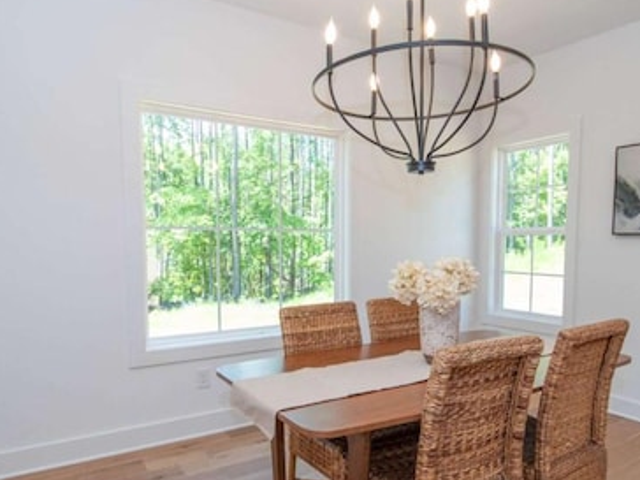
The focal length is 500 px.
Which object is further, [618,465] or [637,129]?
[637,129]

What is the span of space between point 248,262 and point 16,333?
55.5 inches

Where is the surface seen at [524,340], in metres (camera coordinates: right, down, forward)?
(0.62, 0.31, 1.46)

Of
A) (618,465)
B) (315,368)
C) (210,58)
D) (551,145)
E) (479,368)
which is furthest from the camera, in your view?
(551,145)

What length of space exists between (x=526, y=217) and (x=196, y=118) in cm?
275

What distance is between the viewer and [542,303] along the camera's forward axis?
13.0 feet

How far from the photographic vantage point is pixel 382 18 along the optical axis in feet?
10.9

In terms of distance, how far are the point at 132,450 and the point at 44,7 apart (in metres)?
2.51

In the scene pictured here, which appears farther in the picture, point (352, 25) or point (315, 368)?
point (352, 25)

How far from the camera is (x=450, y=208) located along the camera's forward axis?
14.0 feet

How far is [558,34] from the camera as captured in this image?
140 inches

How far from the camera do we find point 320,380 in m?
1.85

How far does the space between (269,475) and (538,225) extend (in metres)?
2.87

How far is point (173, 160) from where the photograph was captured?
323cm

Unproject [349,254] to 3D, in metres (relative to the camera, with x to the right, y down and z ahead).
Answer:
(0.23, 0.11, 3.74)

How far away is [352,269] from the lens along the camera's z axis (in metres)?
3.74

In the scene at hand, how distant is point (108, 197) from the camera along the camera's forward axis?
2.92m

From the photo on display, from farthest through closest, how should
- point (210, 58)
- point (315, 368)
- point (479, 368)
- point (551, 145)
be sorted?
point (551, 145)
point (210, 58)
point (315, 368)
point (479, 368)

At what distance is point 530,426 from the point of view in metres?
2.11

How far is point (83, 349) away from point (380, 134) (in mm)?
2556

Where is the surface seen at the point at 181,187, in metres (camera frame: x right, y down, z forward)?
(-0.88, -0.33, 3.25)

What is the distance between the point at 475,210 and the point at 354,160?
137cm

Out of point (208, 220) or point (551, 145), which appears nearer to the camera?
point (208, 220)
